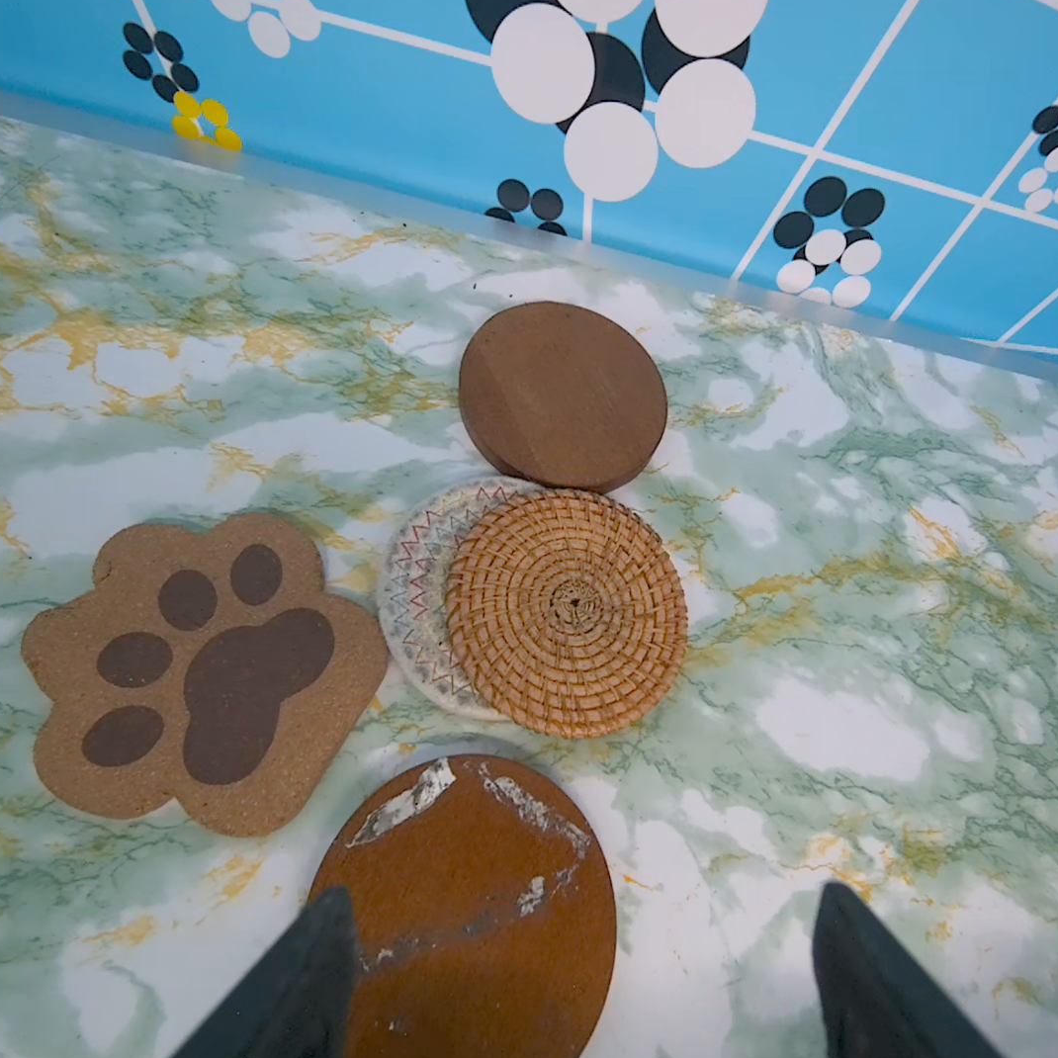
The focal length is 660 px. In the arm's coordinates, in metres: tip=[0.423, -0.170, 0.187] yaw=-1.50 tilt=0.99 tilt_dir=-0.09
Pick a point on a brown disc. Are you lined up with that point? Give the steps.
Brown disc: pixel (474, 973)
Spot straight below the gripper: (466, 929)
Offset right in the image ≈ 0.003 m
Offset up in the image ≈ -0.013 m
Image right, in the arm's axes = (cos(yaw), sin(yaw)) = (cos(-1.50), sin(-1.50)) = (0.071, -0.997)
Image up, in the arm's axes = (-sin(yaw), cos(yaw)) = (0.997, 0.071)
Move = offset right × image right + offset up × image up = 0.003 × (0.071, -0.997) + (-0.013) × (0.997, 0.071) = (-0.013, -0.004) m
Target = tip + move = (0.423, -0.170) + (-0.013, -0.004) = (0.410, -0.174) m
Distance to move = √((-0.013)² + (-0.004)²) = 0.014 m
Lined up (within 0.02 m)? 0.014 < 0.02, so yes
